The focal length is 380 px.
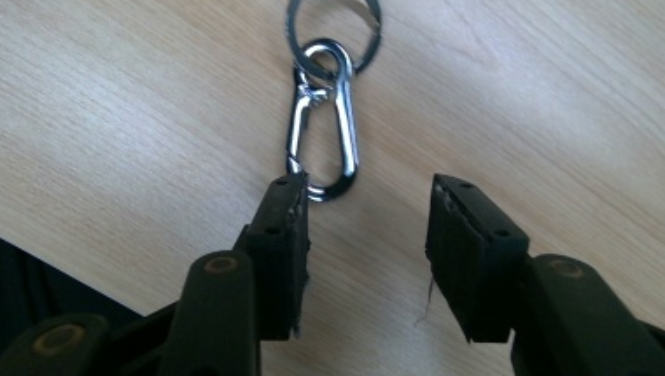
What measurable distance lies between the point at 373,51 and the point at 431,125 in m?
0.029

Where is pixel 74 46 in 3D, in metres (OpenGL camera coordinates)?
(-0.077, 0.043, -0.114)

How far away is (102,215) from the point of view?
0.123 m

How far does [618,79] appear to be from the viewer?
0.400ft

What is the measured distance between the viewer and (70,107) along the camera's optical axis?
0.383 feet

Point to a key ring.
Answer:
[326, 133]

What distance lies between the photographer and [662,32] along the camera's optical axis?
0.393 feet

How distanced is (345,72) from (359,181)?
0.034m

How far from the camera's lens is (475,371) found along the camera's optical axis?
13.7 cm

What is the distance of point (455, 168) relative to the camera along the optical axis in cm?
12.5

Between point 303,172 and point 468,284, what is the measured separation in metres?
0.061

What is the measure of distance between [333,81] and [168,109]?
0.052 meters

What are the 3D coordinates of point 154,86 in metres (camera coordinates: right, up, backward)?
(-0.055, 0.031, -0.117)

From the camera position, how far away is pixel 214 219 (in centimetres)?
12.4

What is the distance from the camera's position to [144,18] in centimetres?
11.4
